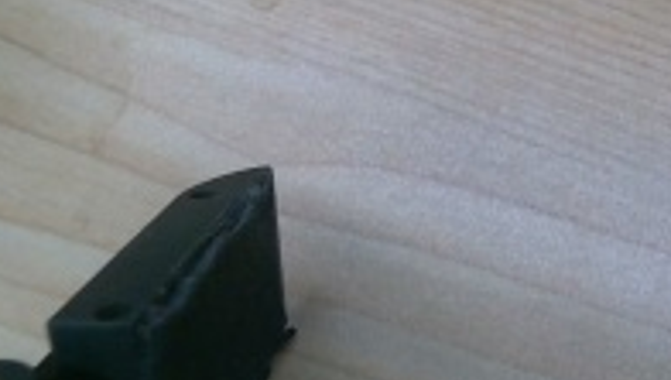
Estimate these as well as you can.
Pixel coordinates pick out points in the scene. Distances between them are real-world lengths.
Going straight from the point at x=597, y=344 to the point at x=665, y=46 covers 5.1 cm.
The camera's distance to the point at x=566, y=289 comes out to 10.2 cm.
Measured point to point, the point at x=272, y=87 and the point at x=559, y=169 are 4.8 cm apart.
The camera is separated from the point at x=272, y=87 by 12.4 cm.
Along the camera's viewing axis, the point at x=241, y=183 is 8.8 cm out.
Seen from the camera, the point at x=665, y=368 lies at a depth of 9.5 cm.
